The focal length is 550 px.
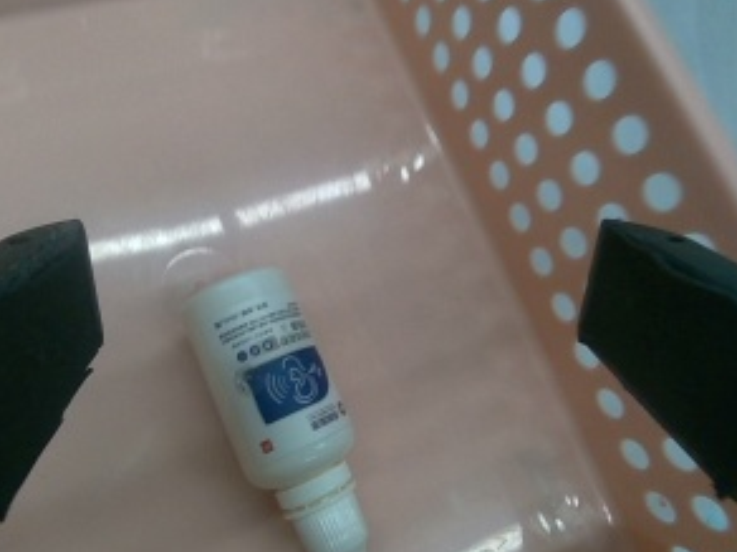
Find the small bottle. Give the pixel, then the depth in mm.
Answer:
(276, 386), 132 mm

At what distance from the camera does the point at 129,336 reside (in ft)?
0.511

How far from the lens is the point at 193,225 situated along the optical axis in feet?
0.558

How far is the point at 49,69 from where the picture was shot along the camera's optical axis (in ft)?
0.565

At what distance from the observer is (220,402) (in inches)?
5.35

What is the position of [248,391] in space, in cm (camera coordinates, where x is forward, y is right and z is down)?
(13.1, -2.9, 2.8)

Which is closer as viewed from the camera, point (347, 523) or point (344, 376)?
point (347, 523)

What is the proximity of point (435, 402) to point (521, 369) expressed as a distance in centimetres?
3.2

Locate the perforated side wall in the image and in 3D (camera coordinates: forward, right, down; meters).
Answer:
(584,167), at (0.148, 0.055, -0.028)

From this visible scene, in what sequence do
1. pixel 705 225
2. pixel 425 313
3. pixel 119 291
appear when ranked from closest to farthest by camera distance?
1. pixel 705 225
2. pixel 119 291
3. pixel 425 313

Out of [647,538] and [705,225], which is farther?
[647,538]

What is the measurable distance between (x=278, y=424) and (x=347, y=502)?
2.7 centimetres

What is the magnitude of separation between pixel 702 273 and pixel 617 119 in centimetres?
7.1

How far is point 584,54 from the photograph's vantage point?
0.454 feet

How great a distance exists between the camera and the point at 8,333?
65 mm

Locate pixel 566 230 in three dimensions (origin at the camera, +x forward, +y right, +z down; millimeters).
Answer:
(160, 55, -13)

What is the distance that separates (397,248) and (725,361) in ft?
0.389

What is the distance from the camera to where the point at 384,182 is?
191mm

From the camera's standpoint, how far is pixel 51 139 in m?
0.166
